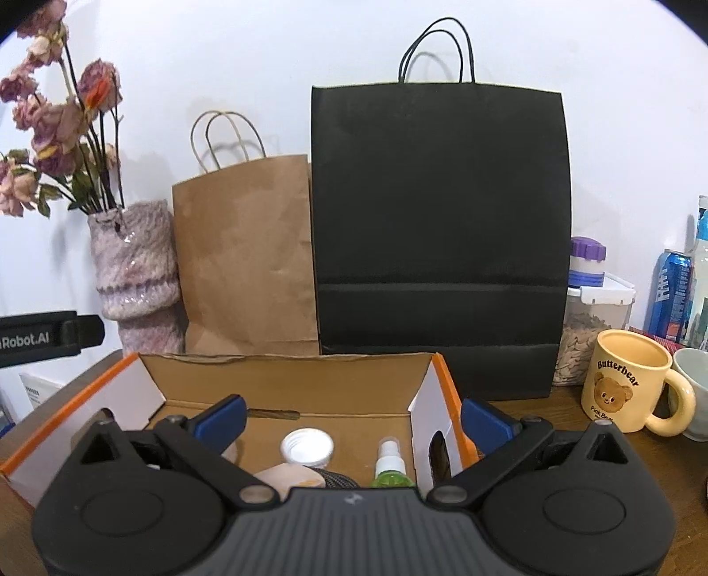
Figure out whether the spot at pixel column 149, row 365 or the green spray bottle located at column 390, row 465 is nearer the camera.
The green spray bottle located at column 390, row 465
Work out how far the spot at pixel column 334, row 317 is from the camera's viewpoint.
32.6 centimeters
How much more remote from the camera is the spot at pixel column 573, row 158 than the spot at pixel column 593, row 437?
26.0 centimeters
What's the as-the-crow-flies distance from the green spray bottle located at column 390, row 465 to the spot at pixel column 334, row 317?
15.8 centimeters
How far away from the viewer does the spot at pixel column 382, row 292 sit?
31.3 centimeters
